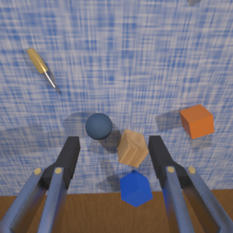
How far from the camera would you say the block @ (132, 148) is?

168 millimetres, roughly.

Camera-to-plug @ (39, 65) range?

Maybe 137 millimetres.

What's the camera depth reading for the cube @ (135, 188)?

Maybe 213 millimetres.

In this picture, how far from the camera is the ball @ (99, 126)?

About 154 millimetres.

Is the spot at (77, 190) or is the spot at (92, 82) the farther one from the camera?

The spot at (77, 190) sits farther back.

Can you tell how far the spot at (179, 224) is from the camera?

It's 80 millimetres away.

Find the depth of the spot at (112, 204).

It's about 1513 millimetres away.

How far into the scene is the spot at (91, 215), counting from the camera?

I'd say 1610 millimetres.

